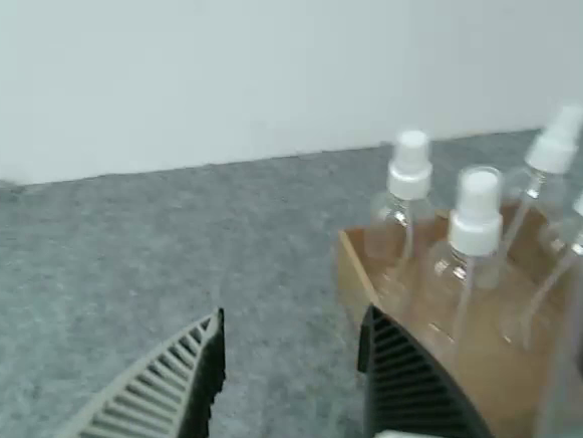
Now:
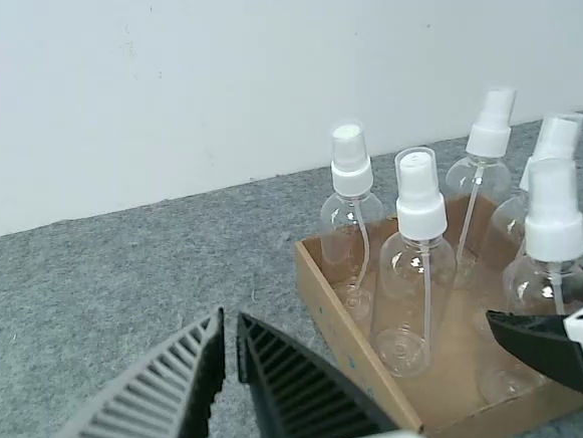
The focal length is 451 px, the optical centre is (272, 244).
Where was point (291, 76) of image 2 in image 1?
[353, 54]
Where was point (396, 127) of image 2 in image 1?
[453, 115]
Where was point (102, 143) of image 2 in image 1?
[156, 104]
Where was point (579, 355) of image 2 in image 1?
out of view
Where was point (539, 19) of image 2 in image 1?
out of view
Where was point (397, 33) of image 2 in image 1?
[471, 19]
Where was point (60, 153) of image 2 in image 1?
[114, 110]
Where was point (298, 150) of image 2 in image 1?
[348, 128]
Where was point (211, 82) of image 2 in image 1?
[270, 53]
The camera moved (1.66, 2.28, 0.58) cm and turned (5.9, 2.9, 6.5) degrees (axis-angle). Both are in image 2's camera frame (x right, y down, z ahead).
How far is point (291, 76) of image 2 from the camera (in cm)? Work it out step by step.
Same point in image 1: (353, 54)
Lens distortion: small
With the camera's turn undone = (353, 54) rotated by (-5.9, -2.9, -6.5) degrees = (309, 101)
Parallax in y = 101 − 76 = 25 px
Pixels from centre = 101 − 244 = -143 px
Depth = (focal length × move down − pixels from centre × move ahead) ÷ parallax = (451 × 2.28 − (-143) × 0.58) ÷ 25 = (1028.28 − (-82.94)) ÷ 25 = 1111.22 ÷ 25 = 44.4 cm
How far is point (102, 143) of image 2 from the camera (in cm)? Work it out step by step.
Same point in image 1: (156, 104)
Lens distortion: small
With the camera's turn undone = (156, 104) rotated by (-5.9, -2.9, -6.5) degrees = (122, 167)
Parallax in y = 167 − 143 = 24 px
Pixels from centre = 167 − 244 = -77 px
Depth = (focal length × move down − pixels from centre × move ahead) ÷ parallax = (451 × 2.28 − (-77) × 0.58) ÷ 24 = (1028.28 − (-44.66)) ÷ 24 = 1072.94 ÷ 24 = 44.7 cm
